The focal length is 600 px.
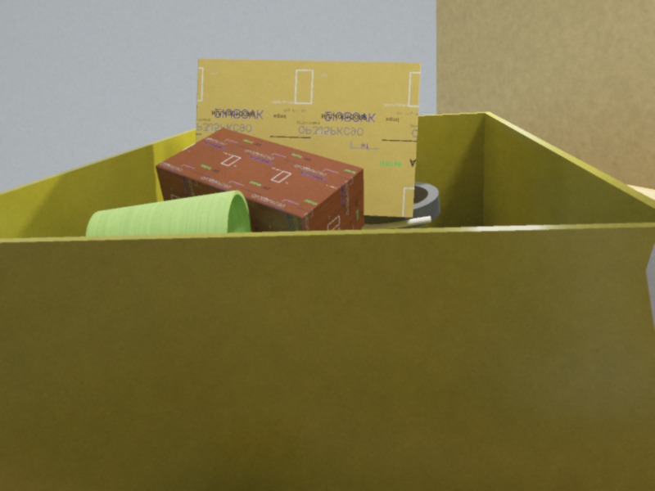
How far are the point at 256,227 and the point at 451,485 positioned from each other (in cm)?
27.9

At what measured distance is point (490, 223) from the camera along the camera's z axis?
78.3 centimetres

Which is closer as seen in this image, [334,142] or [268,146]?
[268,146]

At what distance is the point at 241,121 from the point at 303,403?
1.371 feet

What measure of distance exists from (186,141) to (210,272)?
0.530 metres

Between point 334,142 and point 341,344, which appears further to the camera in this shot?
point 334,142

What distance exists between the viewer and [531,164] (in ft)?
1.754

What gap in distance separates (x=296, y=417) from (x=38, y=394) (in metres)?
0.133

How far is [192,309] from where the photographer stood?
28.5 centimetres

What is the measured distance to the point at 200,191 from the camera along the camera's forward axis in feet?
1.740

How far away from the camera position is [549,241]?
25.7 cm

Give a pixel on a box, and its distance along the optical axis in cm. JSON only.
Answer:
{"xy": [268, 182], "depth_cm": 51.5}

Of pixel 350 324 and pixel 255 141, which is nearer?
pixel 350 324

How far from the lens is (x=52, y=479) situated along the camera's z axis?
0.323 metres

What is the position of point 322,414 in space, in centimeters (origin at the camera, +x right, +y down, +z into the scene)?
(-0.3, 8.2, 29.4)

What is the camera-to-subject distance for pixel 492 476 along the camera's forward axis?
0.293m

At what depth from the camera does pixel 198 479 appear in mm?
313

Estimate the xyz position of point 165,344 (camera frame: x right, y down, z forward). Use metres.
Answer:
(-0.078, 0.048, 0.292)
